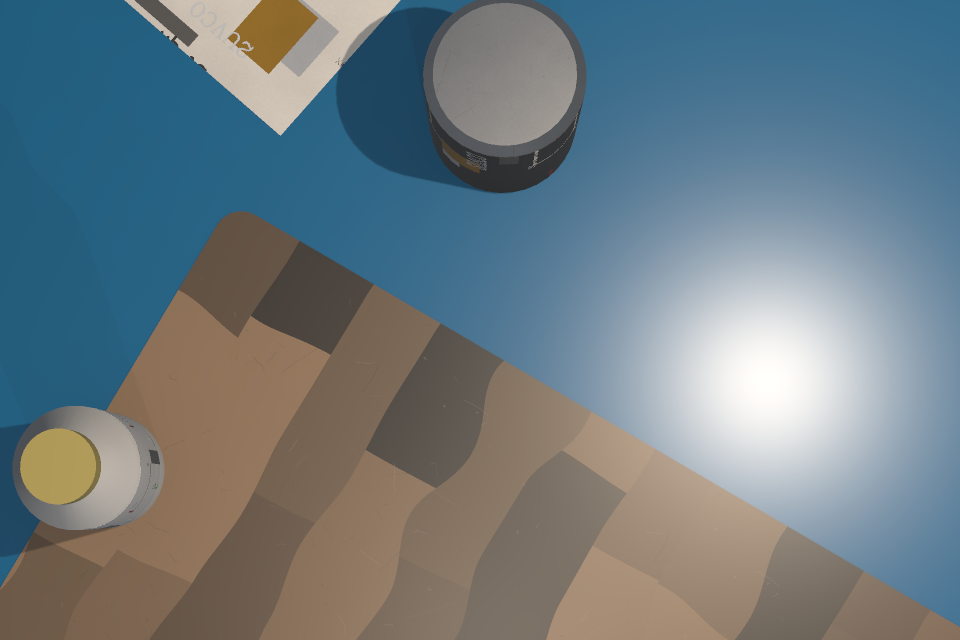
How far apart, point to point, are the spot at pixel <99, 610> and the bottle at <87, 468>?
14 centimetres
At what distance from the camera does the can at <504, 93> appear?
97 centimetres
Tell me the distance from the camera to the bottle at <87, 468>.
96 centimetres
